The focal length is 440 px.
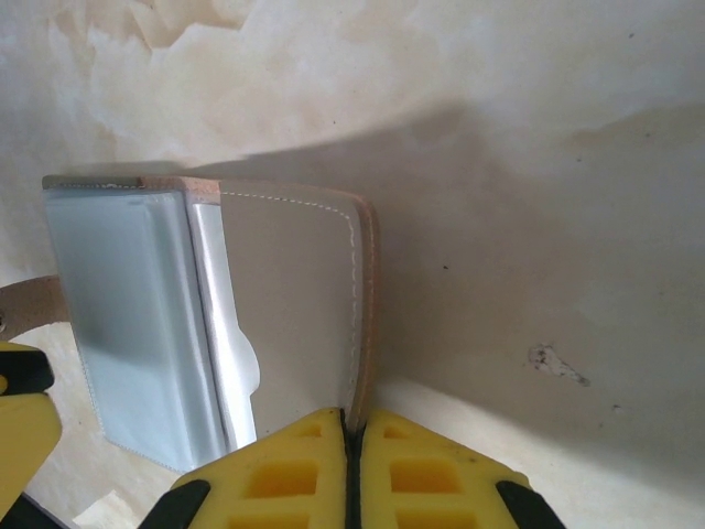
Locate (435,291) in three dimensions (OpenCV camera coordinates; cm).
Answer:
(1.9, 0.5, 9.7)

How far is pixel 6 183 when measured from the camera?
0.187 metres

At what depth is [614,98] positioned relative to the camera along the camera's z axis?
0.071 meters

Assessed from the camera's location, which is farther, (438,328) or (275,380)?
(275,380)

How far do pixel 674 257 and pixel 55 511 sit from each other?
36.3cm

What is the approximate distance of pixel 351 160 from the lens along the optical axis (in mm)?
99

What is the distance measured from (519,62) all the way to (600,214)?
0.031 metres

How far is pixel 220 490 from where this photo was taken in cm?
6.2

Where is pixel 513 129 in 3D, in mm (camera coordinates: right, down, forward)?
(30, -26, 80)

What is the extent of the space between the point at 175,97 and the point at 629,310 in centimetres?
12.3

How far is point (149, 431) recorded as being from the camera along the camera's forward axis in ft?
0.484

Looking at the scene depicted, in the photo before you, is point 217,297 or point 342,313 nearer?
point 342,313

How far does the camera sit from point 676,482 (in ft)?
0.270

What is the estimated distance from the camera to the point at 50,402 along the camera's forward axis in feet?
0.415

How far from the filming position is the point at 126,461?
0.204m

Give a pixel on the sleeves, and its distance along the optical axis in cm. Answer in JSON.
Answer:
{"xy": [121, 308], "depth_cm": 13.5}

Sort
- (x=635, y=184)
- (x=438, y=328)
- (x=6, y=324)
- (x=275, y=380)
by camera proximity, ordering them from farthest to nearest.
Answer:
(x=6, y=324) → (x=275, y=380) → (x=438, y=328) → (x=635, y=184)

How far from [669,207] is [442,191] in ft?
0.129
